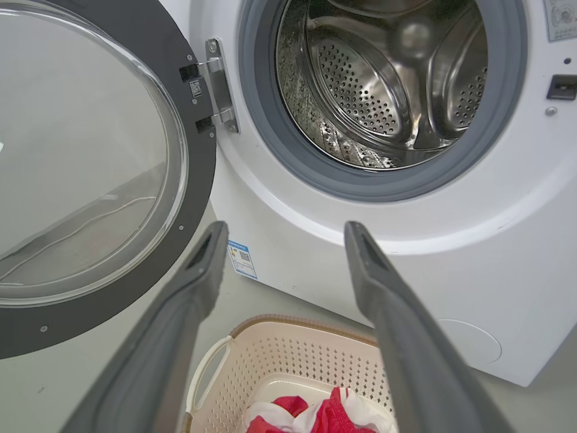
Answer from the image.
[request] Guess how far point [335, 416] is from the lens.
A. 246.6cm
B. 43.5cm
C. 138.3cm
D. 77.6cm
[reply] B
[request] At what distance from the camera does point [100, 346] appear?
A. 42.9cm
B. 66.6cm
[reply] B
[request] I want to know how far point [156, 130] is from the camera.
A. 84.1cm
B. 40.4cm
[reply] B
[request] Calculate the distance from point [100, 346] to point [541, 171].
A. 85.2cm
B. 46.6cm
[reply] A
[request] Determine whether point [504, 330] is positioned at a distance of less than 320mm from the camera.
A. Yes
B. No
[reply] B
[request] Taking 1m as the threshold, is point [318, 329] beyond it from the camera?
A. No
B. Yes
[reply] A
